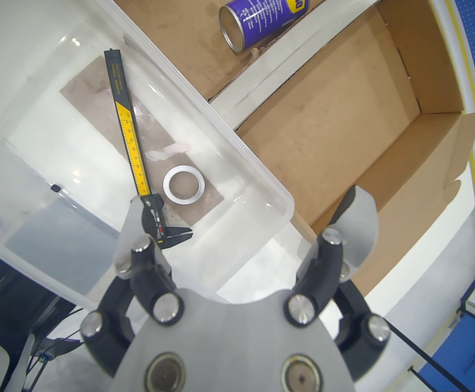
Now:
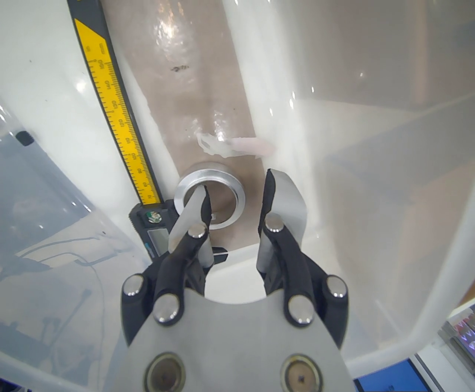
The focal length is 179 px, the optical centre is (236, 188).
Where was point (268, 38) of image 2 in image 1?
[159, 96]
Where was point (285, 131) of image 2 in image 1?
[190, 134]
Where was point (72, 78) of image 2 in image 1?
[75, 147]
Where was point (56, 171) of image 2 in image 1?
[76, 200]
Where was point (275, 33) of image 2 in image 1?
[161, 93]
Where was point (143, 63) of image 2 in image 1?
[106, 128]
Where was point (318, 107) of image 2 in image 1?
[196, 116]
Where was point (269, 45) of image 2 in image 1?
[161, 99]
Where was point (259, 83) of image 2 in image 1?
[165, 116]
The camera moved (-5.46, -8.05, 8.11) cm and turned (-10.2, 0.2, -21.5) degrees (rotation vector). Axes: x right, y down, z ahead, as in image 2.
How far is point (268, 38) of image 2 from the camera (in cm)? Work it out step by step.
Match in image 1: (159, 96)
Lens distortion: too large to triangulate
Depth ≈ 9.2 cm
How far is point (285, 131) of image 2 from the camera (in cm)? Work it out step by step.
Match in image 1: (190, 134)
Lens distortion: small
Without the rotation = (190, 134) rotated by (10.2, -0.2, 21.5) degrees = (217, 83)
Disparity in x = 217 − 285 = -68 px
Pixels from centre = 217 − 236 = -19 px
Depth = (focal length × move right − pixels from centre × move ahead) / disparity = (179 × (-5.46) − (-19) × 8.11) / (-68) = (-977.34 − (-154.09)) / (-68) = -823.25 / (-68) = 12.1 cm
